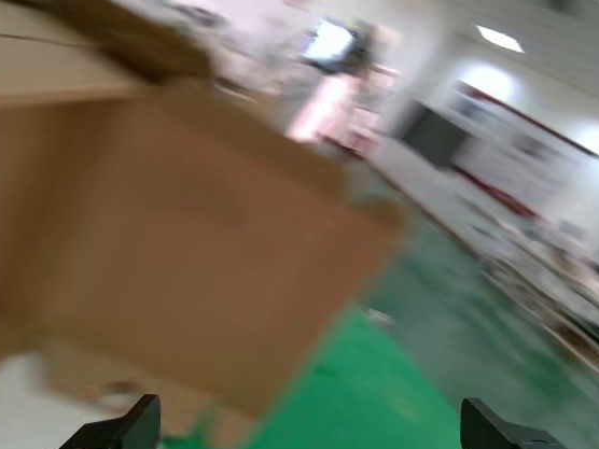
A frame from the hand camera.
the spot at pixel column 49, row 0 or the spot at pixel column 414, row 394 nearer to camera spot at pixel column 49, row 0
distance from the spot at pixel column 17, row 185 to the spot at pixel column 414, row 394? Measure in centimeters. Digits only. 67.4
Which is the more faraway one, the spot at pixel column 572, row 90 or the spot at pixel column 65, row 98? spot at pixel column 572, row 90
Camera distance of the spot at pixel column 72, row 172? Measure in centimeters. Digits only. 30.7
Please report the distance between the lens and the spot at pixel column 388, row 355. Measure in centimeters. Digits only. 79.2
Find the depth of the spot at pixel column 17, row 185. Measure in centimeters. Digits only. 29.7
